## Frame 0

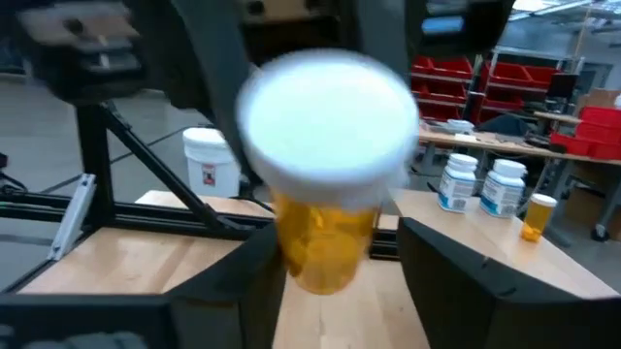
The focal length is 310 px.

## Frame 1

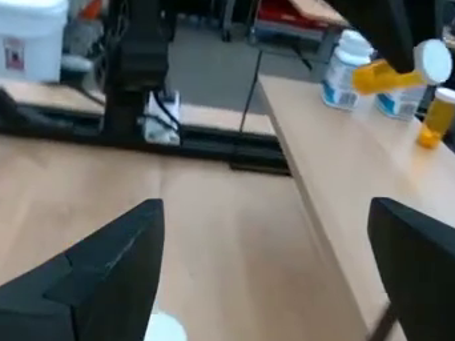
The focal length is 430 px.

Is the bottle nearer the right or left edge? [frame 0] right
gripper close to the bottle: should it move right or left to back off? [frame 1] left
